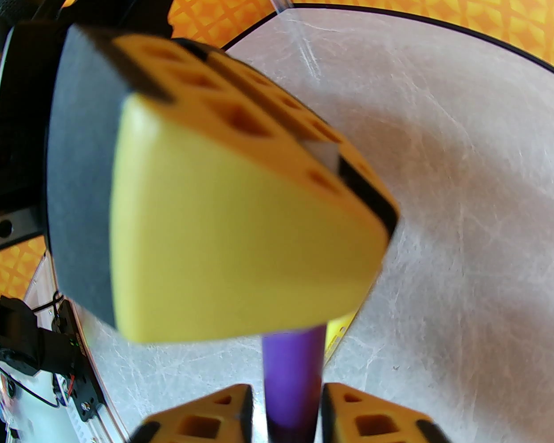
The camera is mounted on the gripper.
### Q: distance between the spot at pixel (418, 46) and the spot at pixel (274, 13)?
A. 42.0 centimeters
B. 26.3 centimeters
A.

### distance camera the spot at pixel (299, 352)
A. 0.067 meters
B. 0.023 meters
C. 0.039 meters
A.

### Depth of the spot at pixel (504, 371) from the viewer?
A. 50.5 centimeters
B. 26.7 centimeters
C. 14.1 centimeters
C.

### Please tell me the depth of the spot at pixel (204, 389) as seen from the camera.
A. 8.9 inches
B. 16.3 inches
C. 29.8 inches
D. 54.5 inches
A.

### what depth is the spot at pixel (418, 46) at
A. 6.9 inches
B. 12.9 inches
B.

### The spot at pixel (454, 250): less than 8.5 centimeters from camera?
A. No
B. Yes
A.

